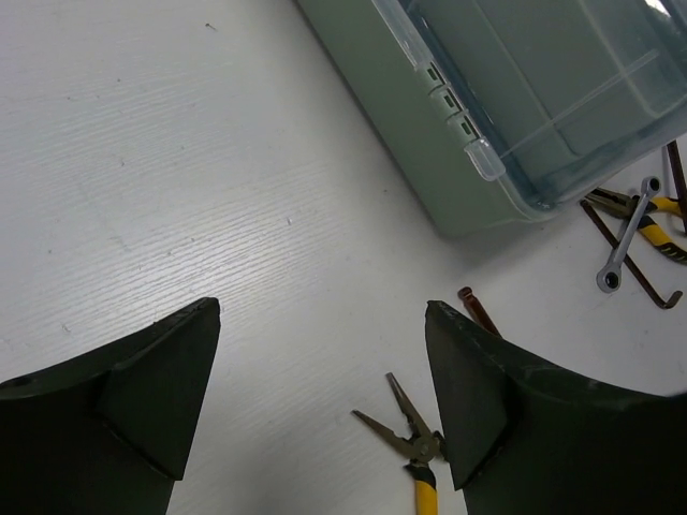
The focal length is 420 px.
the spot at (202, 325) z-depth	13.2 cm
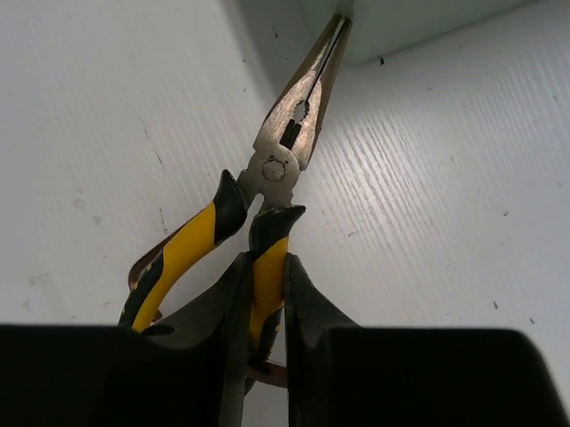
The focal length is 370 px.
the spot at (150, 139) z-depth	21.6 cm
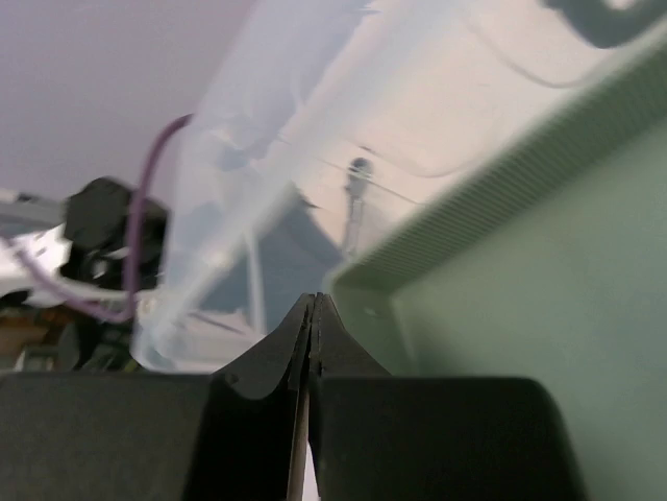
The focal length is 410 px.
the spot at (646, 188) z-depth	20.1 cm
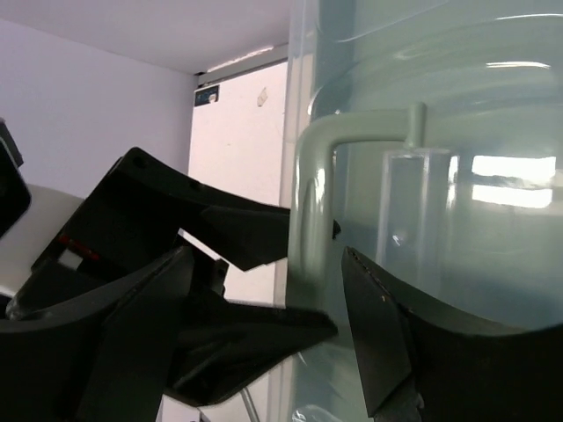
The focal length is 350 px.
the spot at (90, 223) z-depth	16.2 cm
